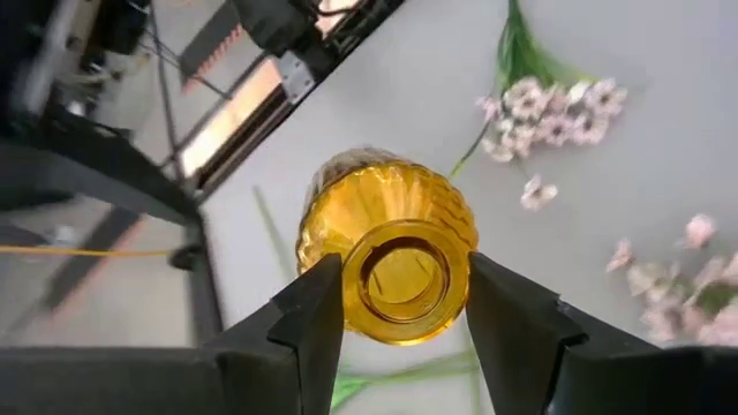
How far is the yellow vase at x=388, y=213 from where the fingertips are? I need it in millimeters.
19 mm
